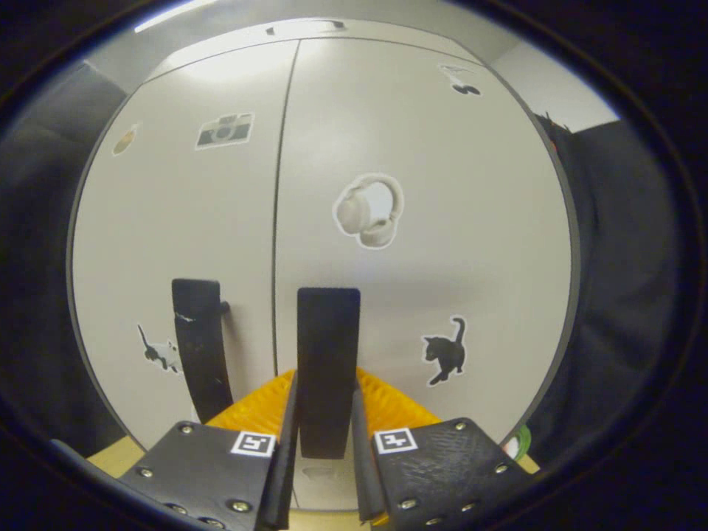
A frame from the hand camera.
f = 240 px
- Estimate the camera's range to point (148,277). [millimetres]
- 136 millimetres
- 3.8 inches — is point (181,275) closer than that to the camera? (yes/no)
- No
